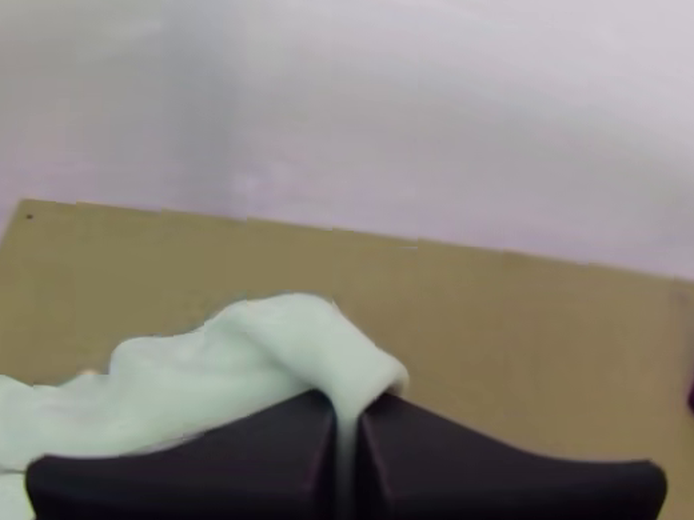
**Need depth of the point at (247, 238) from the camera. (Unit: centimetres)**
48.1 centimetres.

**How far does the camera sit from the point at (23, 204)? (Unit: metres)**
0.446 metres.

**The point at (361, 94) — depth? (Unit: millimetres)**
507 millimetres.

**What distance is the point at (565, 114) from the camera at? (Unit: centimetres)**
51.6 centimetres.

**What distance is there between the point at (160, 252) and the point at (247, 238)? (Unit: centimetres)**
9.4 centimetres.

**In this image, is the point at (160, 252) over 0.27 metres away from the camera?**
Yes.

